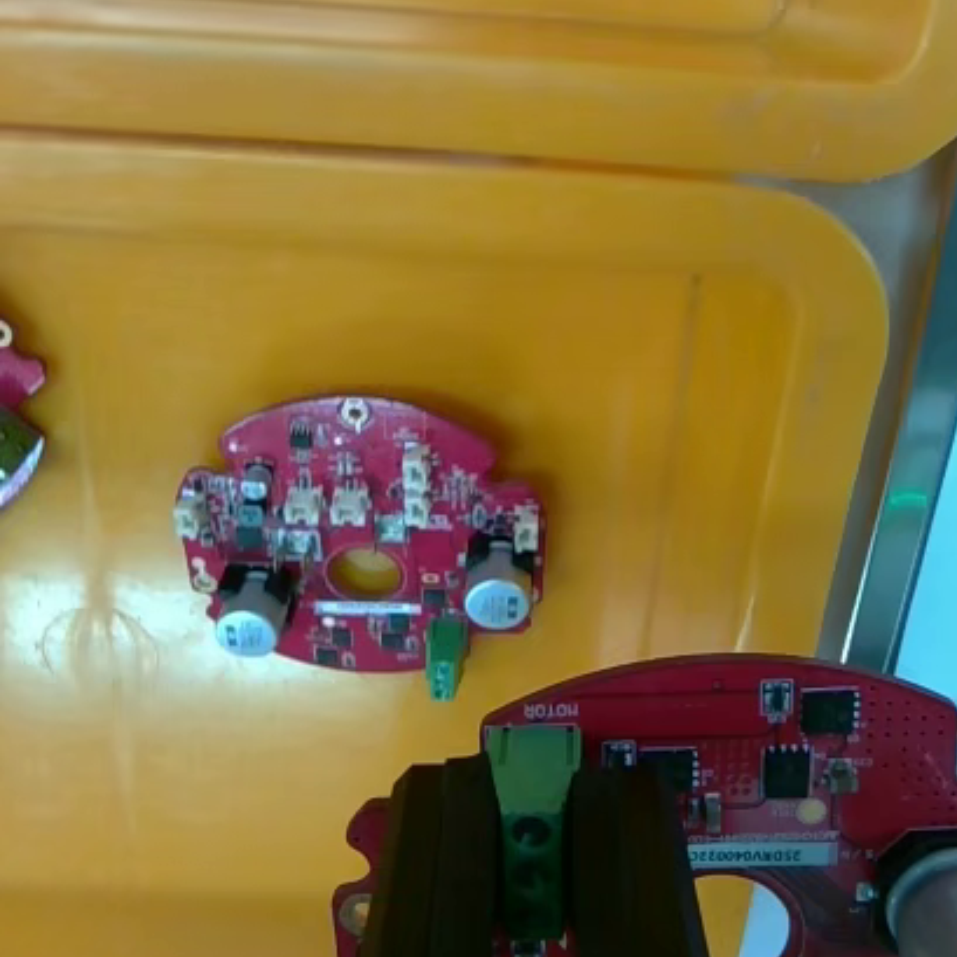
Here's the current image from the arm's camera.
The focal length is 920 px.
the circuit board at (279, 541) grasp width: 9.2 cm.
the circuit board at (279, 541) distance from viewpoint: 22.9 cm.
